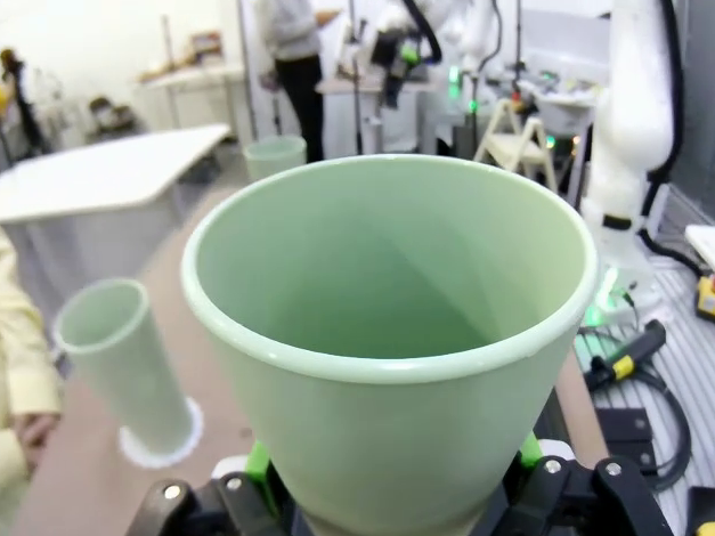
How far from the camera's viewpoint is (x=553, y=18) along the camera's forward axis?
1809mm

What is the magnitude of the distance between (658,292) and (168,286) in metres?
0.92

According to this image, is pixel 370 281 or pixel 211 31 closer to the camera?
pixel 370 281

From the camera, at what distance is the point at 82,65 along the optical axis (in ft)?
10.67

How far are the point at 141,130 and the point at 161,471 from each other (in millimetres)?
4229

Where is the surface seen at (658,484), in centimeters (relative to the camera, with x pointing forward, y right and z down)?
(39.6, 40.6, 28.8)

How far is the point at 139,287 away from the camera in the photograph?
0.31 metres

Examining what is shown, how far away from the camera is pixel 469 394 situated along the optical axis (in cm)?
6.0

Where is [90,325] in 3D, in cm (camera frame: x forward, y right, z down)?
(31.4, -23.7, 5.0)

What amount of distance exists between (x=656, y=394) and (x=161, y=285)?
0.81 metres

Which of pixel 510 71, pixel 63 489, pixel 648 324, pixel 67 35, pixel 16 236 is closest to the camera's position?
pixel 63 489

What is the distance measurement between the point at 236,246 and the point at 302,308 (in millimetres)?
35

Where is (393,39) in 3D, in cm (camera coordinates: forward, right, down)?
(63.2, 6.2, -38.9)

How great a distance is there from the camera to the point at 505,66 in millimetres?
2356

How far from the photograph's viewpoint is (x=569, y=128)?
7.460ft

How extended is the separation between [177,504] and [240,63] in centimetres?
332.5

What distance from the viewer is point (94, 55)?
322.2 cm

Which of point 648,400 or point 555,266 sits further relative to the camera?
point 648,400

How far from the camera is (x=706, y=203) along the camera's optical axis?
262.6 cm

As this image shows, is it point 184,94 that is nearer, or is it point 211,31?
point 184,94

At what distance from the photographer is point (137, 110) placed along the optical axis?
140.35 inches

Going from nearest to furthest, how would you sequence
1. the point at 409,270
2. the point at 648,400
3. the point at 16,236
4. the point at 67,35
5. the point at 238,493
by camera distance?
the point at 238,493 < the point at 409,270 < the point at 648,400 < the point at 16,236 < the point at 67,35

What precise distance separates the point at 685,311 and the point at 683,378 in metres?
0.21
